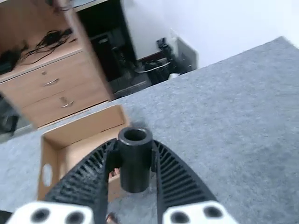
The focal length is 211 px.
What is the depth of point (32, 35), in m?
1.192
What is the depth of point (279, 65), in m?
0.505
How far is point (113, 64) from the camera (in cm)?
150.1
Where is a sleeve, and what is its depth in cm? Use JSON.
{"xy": [134, 159], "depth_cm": 12.0}
